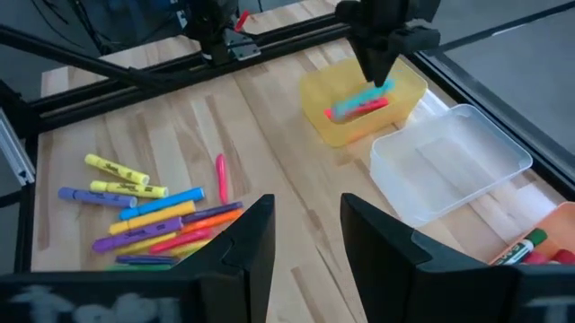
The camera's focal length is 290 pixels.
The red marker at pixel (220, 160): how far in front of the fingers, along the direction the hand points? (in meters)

about 0.348 meters

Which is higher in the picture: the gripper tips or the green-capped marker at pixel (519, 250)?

the gripper tips

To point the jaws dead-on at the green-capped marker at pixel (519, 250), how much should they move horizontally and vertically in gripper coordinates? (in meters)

right: 0.282 meters, then down: 0.179 meters

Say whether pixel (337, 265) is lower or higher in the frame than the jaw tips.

lower

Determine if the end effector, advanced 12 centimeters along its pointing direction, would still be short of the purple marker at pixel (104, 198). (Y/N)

Y

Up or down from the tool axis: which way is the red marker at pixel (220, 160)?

down

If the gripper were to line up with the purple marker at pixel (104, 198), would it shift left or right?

left

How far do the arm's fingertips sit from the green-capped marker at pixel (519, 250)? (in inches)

about 15.4 inches

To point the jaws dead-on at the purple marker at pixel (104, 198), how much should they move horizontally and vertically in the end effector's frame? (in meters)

left: 0.279 meters, then down: 0.150 meters

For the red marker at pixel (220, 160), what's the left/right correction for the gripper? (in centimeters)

left: 11.6 centimeters

